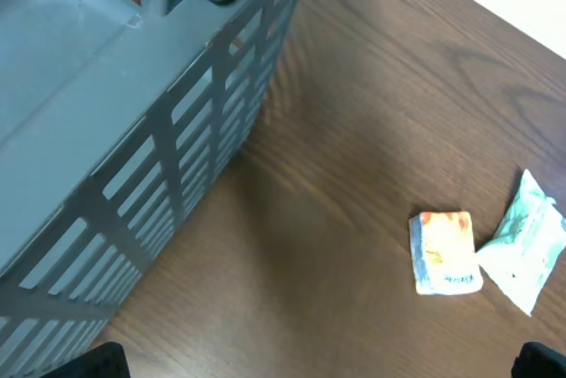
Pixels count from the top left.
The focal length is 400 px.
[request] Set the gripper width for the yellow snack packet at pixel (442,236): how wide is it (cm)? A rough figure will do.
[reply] Looks like 6 centimetres.
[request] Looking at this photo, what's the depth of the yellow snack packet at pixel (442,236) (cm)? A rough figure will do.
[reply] Approximately 37 centimetres.
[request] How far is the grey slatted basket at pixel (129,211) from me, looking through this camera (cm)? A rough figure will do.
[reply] Close to 18 centimetres.
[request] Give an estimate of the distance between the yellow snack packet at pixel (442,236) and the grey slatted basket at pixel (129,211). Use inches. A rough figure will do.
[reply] ~11 inches
